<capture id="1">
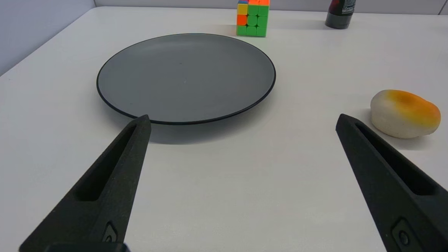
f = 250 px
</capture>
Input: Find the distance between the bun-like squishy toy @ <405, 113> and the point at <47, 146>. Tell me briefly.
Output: Looks like 0.359 metres.
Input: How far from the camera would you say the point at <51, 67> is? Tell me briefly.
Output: Estimated at 0.368 metres.
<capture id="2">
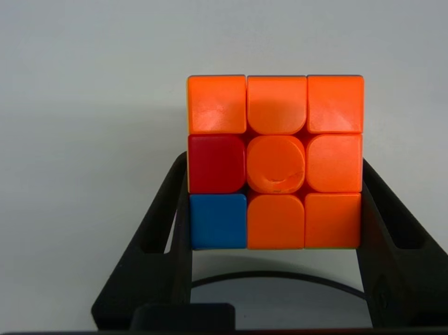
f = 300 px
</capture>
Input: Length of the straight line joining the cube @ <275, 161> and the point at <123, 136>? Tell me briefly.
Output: approx 0.112 metres
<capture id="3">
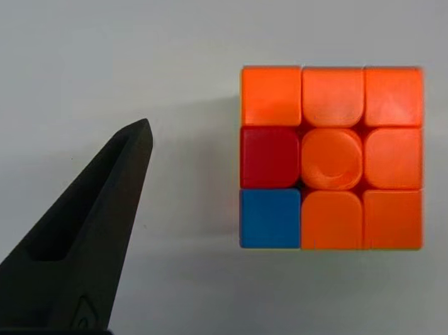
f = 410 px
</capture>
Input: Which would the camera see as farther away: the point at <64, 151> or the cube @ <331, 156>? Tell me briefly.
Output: The point at <64, 151> sits farther back.
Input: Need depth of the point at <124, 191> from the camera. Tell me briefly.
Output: The camera is 0.101 metres from the point at <124, 191>.
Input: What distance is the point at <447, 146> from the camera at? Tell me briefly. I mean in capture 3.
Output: Depth: 0.174 metres.
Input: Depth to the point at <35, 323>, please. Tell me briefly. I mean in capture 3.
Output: Depth: 0.067 metres.
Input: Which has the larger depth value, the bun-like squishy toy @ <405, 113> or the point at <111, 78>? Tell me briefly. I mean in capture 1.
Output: The point at <111, 78> is further away.
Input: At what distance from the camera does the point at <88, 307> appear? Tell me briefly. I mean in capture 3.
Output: Roughly 0.080 metres.
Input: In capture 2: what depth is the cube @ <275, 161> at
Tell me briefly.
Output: Approximately 0.101 metres.
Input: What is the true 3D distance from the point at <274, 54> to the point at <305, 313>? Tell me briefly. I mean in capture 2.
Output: Around 0.149 metres, point to point.
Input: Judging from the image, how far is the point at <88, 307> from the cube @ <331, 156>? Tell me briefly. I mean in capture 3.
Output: About 0.065 metres apart.
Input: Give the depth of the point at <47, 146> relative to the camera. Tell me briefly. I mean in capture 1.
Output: Maybe 0.246 metres.
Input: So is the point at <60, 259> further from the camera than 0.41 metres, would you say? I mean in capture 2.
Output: No
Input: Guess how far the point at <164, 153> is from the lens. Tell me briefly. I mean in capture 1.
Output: 0.240 metres from the camera.
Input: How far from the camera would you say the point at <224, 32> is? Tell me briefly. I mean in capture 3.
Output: Its depth is about 0.188 metres.
